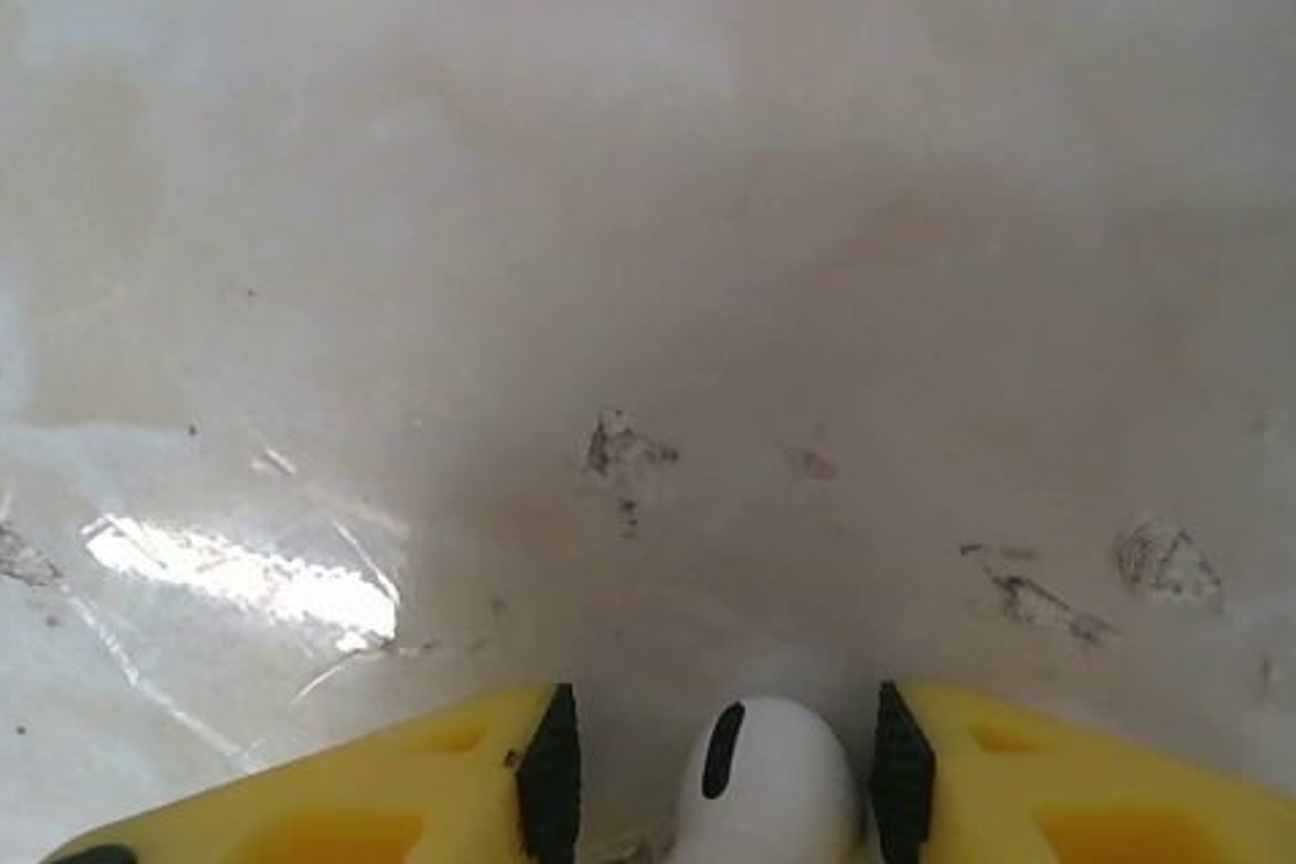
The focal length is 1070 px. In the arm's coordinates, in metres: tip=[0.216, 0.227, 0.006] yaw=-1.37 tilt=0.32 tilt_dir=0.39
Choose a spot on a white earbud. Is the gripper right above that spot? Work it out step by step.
White earbud: at (757, 824)
Spot straight below the gripper: (731, 736)
Gap right in the image ≈ 0.003 m
Gap up in the image ≈ -0.002 m
Image right, in the arm's axes = (cos(yaw), sin(yaw)) = (cos(-1.37), sin(-1.37)) = (0.199, -0.980)
Image up, in the arm's axes = (-sin(yaw), cos(yaw)) = (0.980, 0.199)
Move = gap right × image right + gap up × image up = 0.003 × (0.199, -0.980) + (-0.002) × (0.980, 0.199) = (-0.001, -0.003) m
Goal = tip + move = (0.216, 0.227) + (-0.001, -0.003) = (0.215, 0.224) m
Distance to move = √((-0.001)² + (-0.003)²) = 0.003 m
Lined up (within 0.02 m)? 0.003 < 0.02, so yes
